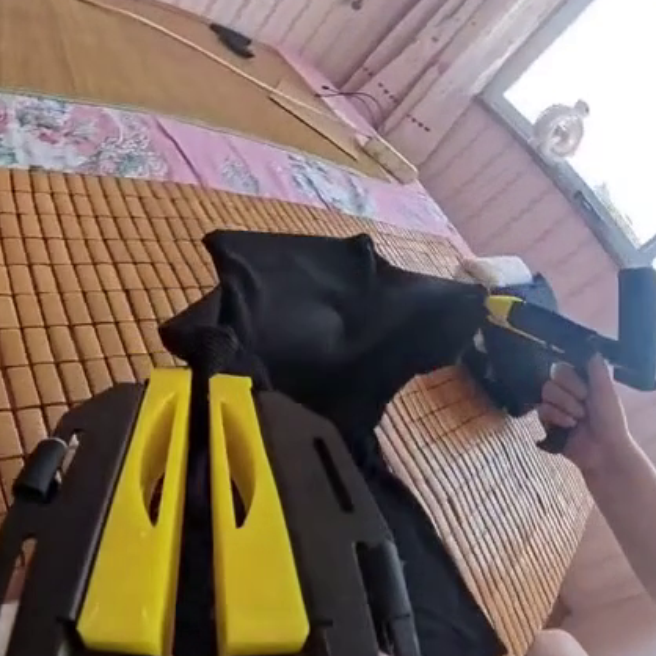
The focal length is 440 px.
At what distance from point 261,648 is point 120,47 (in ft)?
3.84

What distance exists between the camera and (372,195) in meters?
1.20

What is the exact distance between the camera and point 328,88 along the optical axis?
1726 mm

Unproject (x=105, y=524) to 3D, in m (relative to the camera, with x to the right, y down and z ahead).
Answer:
(-0.038, 0.035, 0.066)

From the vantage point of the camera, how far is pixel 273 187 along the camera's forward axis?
84.7 cm

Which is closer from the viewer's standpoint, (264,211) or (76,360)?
(76,360)

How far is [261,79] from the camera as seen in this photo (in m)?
1.27

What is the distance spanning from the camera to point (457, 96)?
197.5 cm

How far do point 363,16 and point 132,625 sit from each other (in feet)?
7.76

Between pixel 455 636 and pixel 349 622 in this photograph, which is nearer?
pixel 349 622

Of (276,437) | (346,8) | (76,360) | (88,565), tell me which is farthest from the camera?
(346,8)

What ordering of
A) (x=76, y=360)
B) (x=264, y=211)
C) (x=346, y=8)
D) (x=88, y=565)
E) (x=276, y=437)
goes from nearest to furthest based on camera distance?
(x=88, y=565) < (x=276, y=437) < (x=76, y=360) < (x=264, y=211) < (x=346, y=8)

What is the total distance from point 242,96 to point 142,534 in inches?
48.05

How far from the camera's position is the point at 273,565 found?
0.07m

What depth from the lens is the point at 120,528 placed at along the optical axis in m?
0.07

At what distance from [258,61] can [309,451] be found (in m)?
1.62

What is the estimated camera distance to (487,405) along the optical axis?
0.91 meters

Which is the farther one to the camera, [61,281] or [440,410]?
[440,410]

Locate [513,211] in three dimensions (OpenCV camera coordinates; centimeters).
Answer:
(86.9, -53.2, 196.7)

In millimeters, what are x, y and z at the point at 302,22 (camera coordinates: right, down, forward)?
(-36, -1345, 1724)

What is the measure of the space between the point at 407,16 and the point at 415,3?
3.22 inches

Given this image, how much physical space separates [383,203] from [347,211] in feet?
0.77

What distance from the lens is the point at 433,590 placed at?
1.630ft
